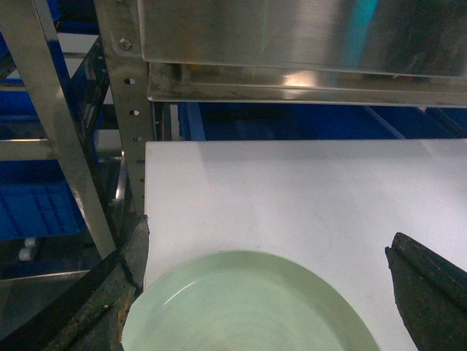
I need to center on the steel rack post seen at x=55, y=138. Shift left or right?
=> left
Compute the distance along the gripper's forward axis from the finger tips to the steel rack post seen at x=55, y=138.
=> 282 mm
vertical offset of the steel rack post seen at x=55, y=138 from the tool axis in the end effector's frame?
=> down by 73 mm
